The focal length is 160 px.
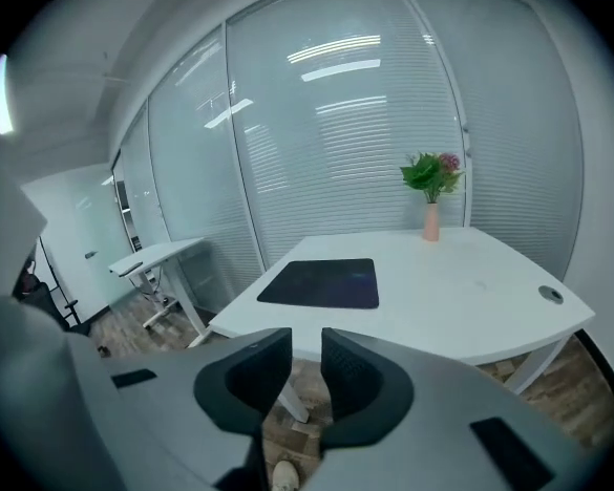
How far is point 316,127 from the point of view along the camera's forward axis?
0.655 metres

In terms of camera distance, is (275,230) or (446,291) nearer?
(446,291)

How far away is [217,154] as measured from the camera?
0.861 metres

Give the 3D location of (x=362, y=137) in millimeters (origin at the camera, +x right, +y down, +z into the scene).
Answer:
(244, -479, 607)

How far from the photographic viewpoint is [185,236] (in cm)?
124.6

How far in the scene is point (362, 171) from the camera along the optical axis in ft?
2.156

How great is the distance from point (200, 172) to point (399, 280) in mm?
1291

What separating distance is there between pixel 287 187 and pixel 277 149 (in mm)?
207

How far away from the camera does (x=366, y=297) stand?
0.982 ft

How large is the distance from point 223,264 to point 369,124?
1.320 m

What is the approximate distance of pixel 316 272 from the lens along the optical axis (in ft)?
1.439

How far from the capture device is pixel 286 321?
0.908 ft

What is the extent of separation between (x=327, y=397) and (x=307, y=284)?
0.805 meters

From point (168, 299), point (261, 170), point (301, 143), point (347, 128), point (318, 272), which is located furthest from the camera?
point (168, 299)

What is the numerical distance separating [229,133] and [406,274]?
109.4cm

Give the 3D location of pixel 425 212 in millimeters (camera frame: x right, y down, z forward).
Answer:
(535, -153, 612)

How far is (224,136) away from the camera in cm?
80.6

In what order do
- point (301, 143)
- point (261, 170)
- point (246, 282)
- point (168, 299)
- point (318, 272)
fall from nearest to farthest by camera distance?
point (318, 272) → point (301, 143) → point (261, 170) → point (246, 282) → point (168, 299)

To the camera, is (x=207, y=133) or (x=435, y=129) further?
(x=207, y=133)

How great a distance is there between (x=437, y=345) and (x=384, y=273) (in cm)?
21.9

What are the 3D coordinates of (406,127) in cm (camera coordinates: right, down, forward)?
(42.4, -51.1, 52.3)

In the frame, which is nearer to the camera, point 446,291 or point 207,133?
point 446,291

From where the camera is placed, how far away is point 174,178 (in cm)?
106.4
